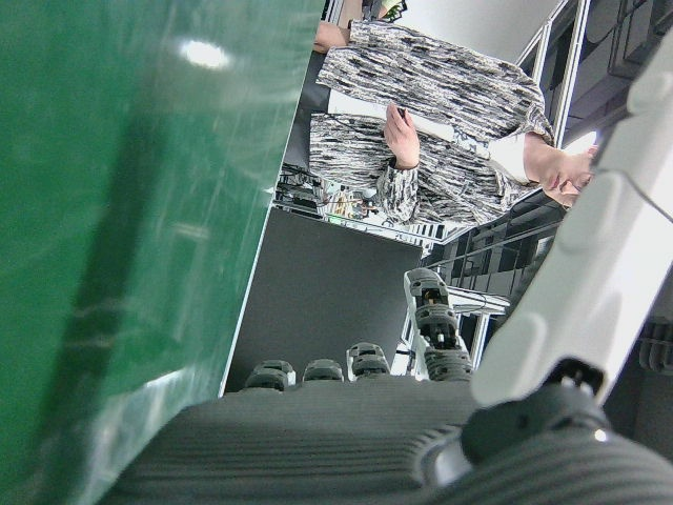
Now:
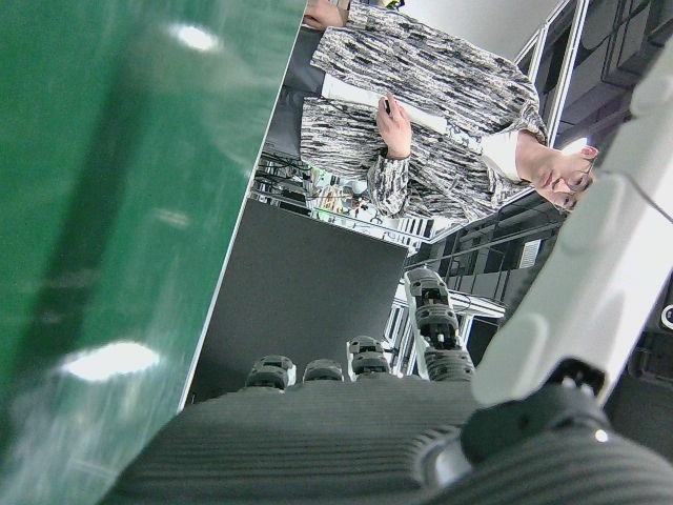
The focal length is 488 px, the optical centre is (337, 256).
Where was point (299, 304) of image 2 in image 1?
[318, 306]
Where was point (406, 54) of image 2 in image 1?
[410, 65]
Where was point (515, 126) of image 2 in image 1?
[522, 130]
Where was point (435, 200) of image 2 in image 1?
[445, 205]
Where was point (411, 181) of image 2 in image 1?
[421, 188]
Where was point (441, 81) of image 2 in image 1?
[446, 89]
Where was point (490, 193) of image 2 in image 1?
[499, 196]
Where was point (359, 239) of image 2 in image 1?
[371, 241]
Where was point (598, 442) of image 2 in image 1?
on the gripper
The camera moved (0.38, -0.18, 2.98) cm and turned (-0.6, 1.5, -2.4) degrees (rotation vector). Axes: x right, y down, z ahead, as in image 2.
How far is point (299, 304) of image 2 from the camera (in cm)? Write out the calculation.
Match in image 1: (318, 306)
Lens distortion: small
With the camera's turn undone = (318, 306) rotated by (0.6, -1.5, 2.4) degrees = (303, 300)
Shift in x = 303 - 299 = 4 px, too small to triangulate
Estimated depth ≈ 57.2 cm
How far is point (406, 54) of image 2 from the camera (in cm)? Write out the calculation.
Match in image 1: (410, 65)
Lens distortion: small
With the camera's turn undone = (410, 65) rotated by (0.6, -1.5, 2.4) degrees = (405, 63)
Shift in y = 63 - 54 = 9 px, too small to triangulate
Estimated depth ≈ 131.7 cm
